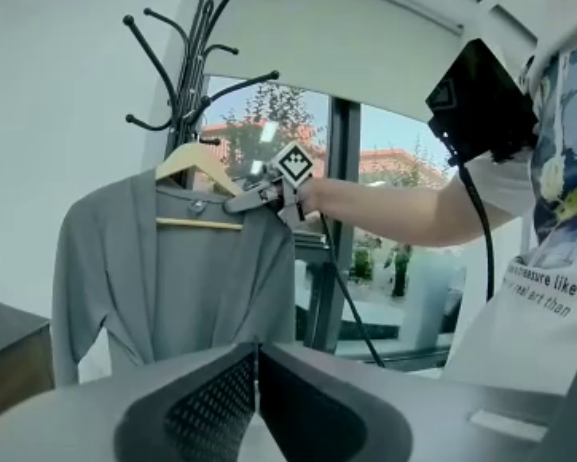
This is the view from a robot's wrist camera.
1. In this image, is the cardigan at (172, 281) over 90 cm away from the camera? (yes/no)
no
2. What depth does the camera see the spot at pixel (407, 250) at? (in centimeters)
roughly 128.3 cm
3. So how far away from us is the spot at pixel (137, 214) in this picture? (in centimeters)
roughly 37.1 cm
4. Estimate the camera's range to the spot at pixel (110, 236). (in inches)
roughly 13.4 in
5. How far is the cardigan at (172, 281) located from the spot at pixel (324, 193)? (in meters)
roughly 0.342 m
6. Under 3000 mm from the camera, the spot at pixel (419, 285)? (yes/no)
yes
